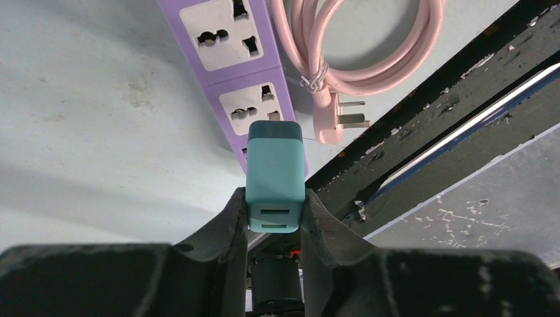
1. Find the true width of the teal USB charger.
approximately 0.025 metres
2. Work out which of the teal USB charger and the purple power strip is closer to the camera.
the teal USB charger
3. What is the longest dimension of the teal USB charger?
approximately 0.054 metres
